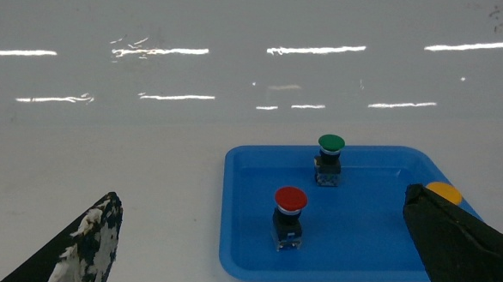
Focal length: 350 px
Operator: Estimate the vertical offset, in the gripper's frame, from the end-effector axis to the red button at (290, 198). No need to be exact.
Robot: For the arm to point straight at the red button at (290, 198), its up/down shift in the gripper's own frame is 20 cm down.
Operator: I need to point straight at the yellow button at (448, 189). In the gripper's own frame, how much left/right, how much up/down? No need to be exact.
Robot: The sideways and vertical offset from the gripper's axis to the yellow button at (448, 189) is 25 cm to the right and 20 cm down.
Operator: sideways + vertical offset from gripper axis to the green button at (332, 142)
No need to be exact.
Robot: To center the green button at (332, 142) on the tool axis, the gripper moves 14 cm to the right and 21 cm down.
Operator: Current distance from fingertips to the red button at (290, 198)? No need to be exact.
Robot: The red button at (290, 198) lies roughly 31 cm from the fingertips.
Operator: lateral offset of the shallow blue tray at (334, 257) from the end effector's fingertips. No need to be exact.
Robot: Laterally, the shallow blue tray at (334, 257) lies away from the gripper tips by 11 cm to the right.
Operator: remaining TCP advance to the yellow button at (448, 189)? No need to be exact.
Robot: In the pointing direction, the distance still to close between the jaws and the yellow button at (448, 189) is 24 cm.
